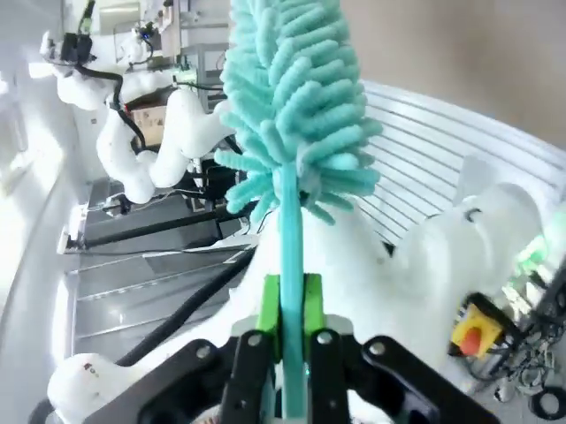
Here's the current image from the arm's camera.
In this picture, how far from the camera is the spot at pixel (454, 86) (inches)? 13.5 inches
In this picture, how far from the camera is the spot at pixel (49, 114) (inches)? 141.5 inches
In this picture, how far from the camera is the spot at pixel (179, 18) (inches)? 72.1 inches
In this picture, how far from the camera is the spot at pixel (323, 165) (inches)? 6.3 inches
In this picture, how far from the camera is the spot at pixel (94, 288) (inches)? 134.0 inches
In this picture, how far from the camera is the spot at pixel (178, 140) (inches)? 35.6 inches
